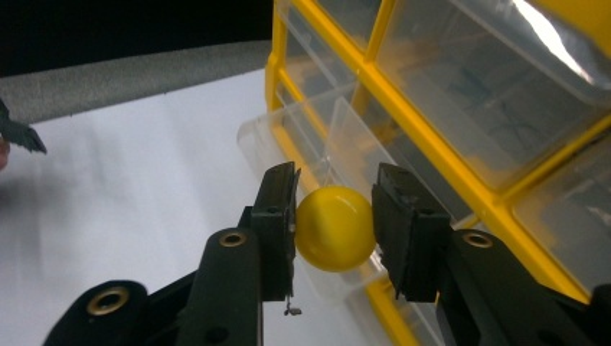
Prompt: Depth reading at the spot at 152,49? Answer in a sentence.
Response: Looking through the camera, the spot at 152,49 is about 50.5 inches away.

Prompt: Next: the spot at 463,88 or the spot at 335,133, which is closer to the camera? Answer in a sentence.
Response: From the camera's viewpoint, the closer of the spot at 463,88 and the spot at 335,133 is the spot at 463,88.

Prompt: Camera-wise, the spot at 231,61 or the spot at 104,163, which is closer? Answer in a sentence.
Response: In the depth comparison of the spot at 231,61 and the spot at 104,163, the closer one is the spot at 104,163.

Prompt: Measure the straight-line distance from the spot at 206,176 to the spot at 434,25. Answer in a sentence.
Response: Measured point to point, the spot at 206,176 and the spot at 434,25 are 12.4 inches apart.

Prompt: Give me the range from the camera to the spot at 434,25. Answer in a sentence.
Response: The spot at 434,25 is at a depth of 6.4 inches.

